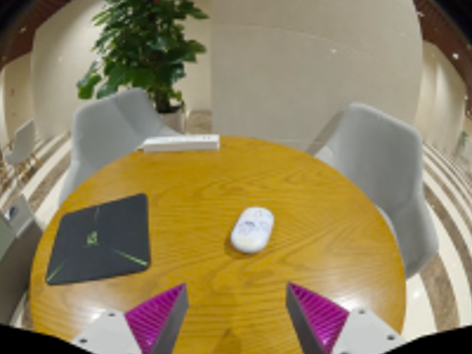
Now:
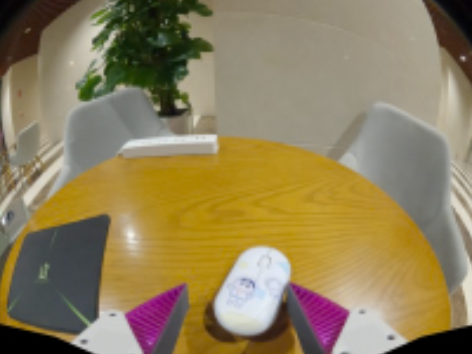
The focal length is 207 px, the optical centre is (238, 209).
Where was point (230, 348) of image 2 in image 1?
[241, 264]
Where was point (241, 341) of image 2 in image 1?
[247, 260]
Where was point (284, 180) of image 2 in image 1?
[269, 169]
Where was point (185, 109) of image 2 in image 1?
[178, 107]
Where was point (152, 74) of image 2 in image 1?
[150, 75]
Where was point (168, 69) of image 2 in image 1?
[166, 71]
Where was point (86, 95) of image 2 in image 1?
[85, 94]
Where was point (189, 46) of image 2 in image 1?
[186, 49]
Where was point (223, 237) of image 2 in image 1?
[230, 204]
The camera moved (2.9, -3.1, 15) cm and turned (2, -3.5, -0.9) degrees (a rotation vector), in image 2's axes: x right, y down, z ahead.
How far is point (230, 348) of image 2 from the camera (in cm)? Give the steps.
In image 1: (241, 264)
Lens distortion: too large to triangulate
Depth ≈ 15.8 cm
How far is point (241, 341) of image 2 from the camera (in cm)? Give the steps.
In image 1: (247, 260)
Lens distortion: too large to triangulate
Depth ≈ 16.3 cm
